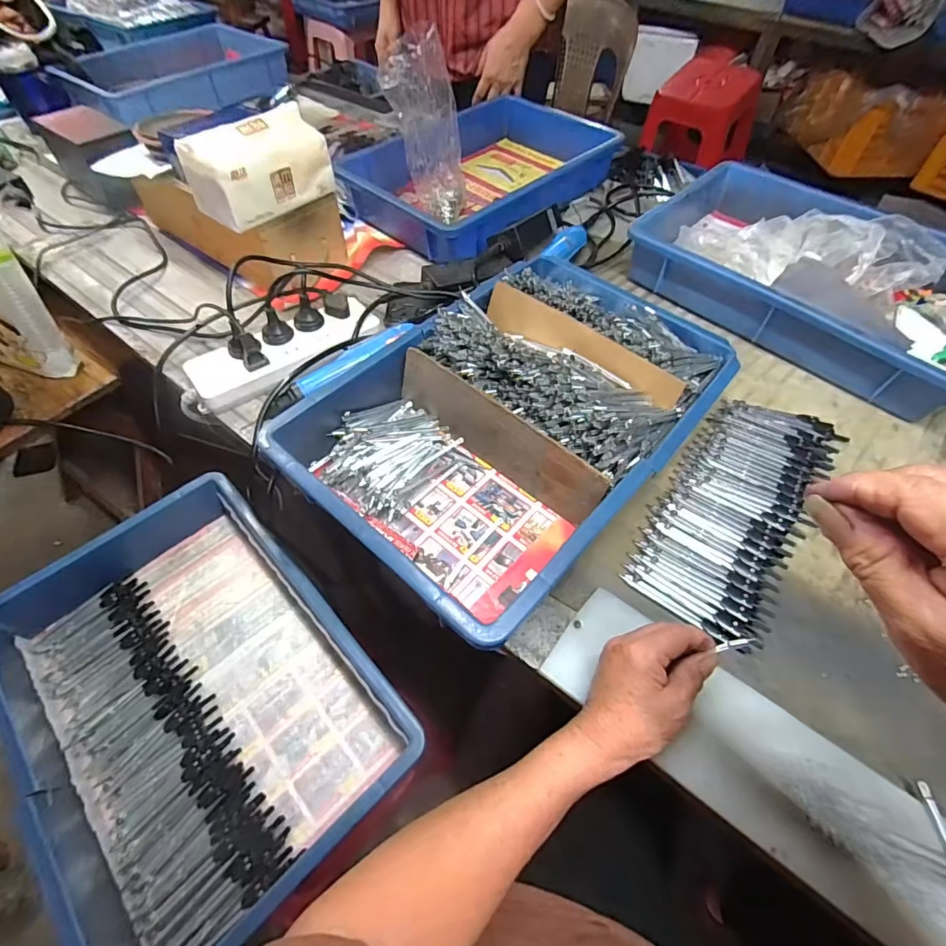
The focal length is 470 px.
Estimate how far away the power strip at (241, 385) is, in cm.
58.2
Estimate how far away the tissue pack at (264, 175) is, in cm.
58.9
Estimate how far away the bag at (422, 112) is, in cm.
72.2
